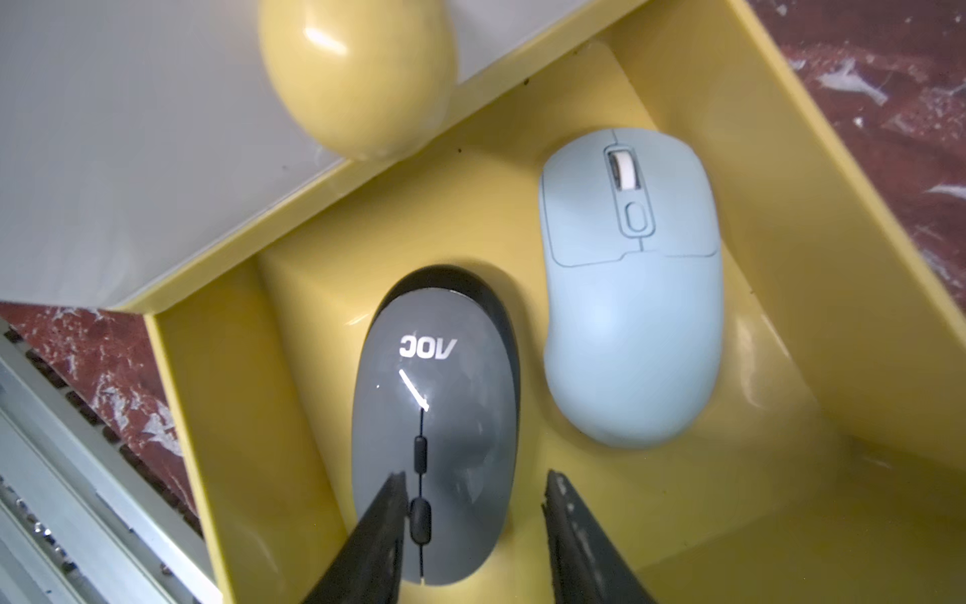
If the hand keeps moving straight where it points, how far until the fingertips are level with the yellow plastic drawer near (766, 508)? 1.8 cm
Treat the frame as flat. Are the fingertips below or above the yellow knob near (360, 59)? below
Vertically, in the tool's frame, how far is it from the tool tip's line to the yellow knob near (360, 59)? up 9.5 cm
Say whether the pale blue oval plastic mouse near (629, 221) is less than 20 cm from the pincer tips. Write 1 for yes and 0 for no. 1
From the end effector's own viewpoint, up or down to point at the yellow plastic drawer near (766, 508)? down
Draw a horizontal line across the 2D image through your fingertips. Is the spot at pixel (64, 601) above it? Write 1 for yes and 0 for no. 0
